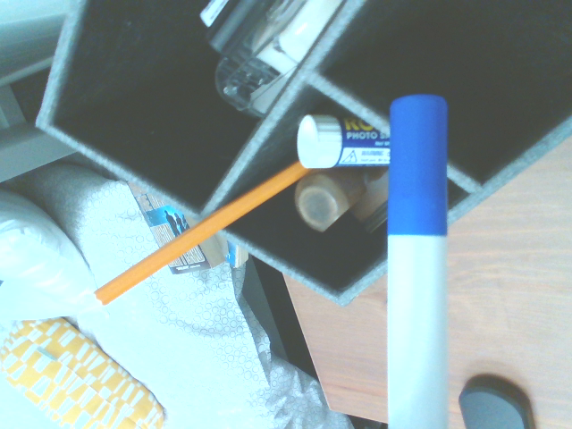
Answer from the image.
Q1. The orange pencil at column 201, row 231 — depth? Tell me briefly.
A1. 22.3 cm from the camera.

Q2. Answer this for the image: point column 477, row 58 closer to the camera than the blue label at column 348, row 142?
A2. no

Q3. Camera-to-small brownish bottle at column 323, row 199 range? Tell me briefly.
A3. Approximately 21.6 cm.

